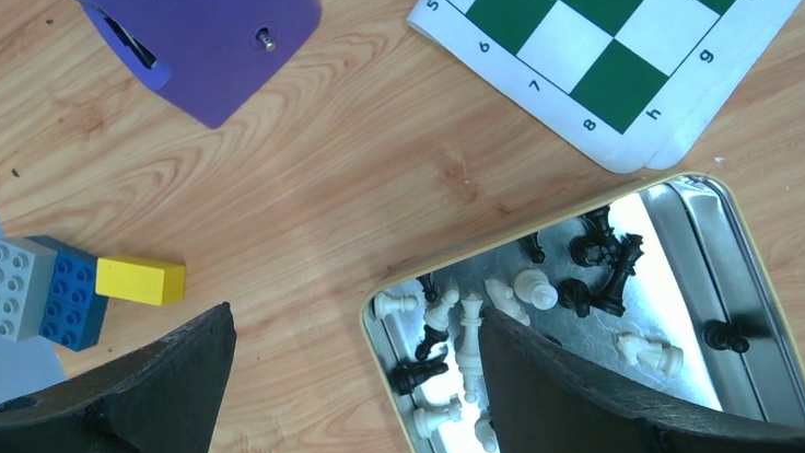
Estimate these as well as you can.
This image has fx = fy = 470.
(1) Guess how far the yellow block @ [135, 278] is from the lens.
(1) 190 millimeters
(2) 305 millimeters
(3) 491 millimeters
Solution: 2
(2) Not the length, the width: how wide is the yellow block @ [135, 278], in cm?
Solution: 2.8 centimeters
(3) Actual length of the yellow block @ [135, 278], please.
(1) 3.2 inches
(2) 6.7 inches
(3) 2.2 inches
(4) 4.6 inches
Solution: 3
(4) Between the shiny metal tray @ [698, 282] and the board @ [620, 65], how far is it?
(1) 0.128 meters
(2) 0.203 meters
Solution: 1
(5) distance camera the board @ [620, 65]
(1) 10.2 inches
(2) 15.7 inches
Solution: 1
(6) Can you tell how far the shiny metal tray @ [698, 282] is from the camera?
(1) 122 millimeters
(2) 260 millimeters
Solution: 2
